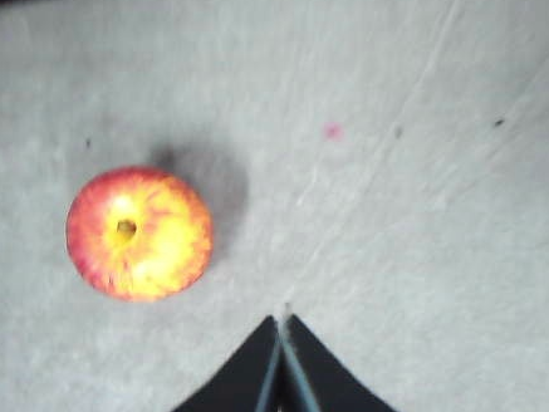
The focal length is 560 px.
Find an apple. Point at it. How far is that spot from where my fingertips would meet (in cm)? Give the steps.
Where the fingertips would meet: at (283, 329), depth ≈ 13.4 cm
Apple: at (138, 234), depth ≈ 29.2 cm
Forward = object depth - fingertip depth = 29.2 - 13.4 = 15.8 cm
Right of the fingertips ≈ -7.5 cm
Down from the fingertips ≈ -1.9 cm
Straight-line distance = sqrt(forward^2 + right^2 + down^2) = sqrt(15.8^2 + (-7.5)^2 + (-1.9)^2) = 17.6 cm
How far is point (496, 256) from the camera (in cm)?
30.7
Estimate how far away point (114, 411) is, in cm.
36.0
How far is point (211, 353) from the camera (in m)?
0.35
